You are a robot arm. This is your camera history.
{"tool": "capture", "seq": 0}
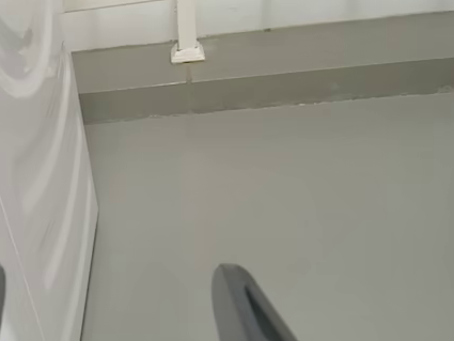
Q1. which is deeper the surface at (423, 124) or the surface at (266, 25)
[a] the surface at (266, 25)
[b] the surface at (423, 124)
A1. a

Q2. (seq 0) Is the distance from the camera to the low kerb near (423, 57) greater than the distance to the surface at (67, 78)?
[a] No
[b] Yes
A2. b

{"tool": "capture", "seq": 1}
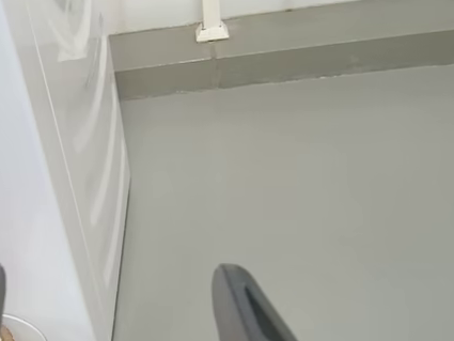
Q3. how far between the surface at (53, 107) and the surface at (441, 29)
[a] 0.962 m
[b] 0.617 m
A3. a

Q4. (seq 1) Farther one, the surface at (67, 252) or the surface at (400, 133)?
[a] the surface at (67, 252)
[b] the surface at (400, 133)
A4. b

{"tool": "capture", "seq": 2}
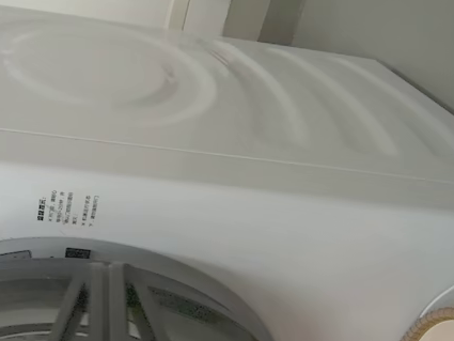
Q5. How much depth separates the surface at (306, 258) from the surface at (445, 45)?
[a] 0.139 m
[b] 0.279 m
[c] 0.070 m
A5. b

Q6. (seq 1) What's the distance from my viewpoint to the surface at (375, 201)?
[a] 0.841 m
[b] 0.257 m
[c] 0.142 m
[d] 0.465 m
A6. a

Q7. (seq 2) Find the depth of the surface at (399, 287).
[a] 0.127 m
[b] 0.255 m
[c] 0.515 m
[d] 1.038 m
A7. c

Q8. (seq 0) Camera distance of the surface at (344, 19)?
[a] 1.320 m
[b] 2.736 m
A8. a

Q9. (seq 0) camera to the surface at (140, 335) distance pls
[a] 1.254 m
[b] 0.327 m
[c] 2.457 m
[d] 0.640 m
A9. d

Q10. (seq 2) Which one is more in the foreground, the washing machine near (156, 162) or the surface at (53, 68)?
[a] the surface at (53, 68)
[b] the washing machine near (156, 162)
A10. b

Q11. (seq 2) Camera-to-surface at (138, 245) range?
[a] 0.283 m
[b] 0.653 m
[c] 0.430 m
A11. c

